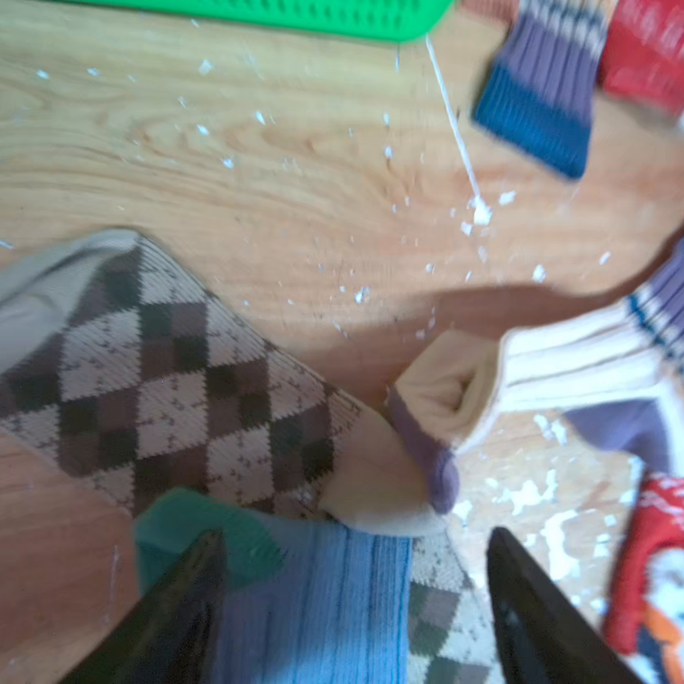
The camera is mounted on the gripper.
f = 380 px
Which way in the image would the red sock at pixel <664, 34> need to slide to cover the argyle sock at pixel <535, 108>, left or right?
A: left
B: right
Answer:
A
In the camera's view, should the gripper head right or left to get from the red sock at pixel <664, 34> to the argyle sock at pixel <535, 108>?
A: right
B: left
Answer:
B
